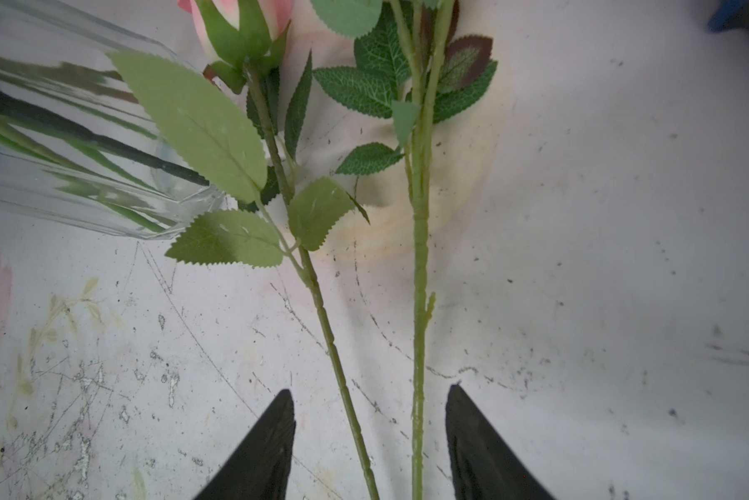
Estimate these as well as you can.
the leafy stem @ x=251, y=75 lateral position vs fingertips ... 0.062 m to the left
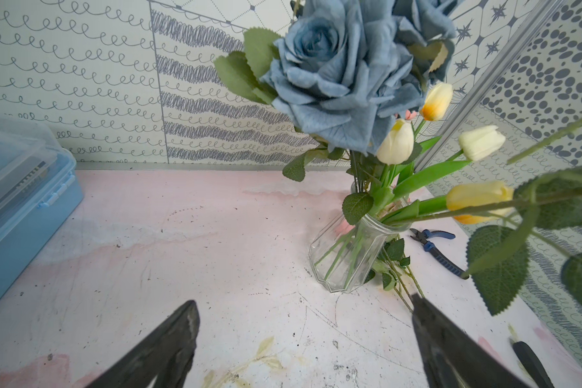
the vase lateral position vs fingertips ... 0.068 m to the right
